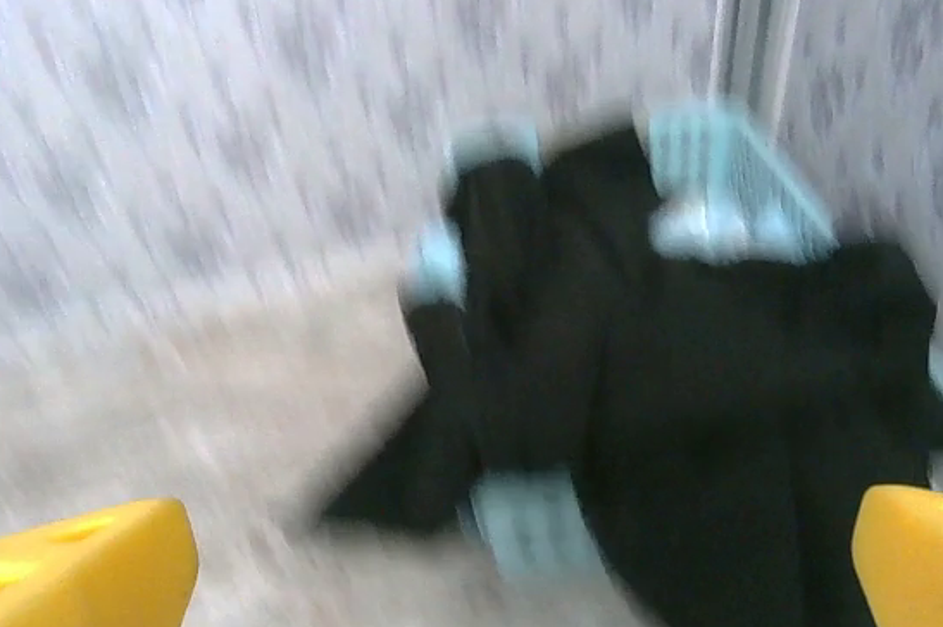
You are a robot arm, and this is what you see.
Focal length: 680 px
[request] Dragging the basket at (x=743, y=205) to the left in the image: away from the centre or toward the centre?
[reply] toward the centre
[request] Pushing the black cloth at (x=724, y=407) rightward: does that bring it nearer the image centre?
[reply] no
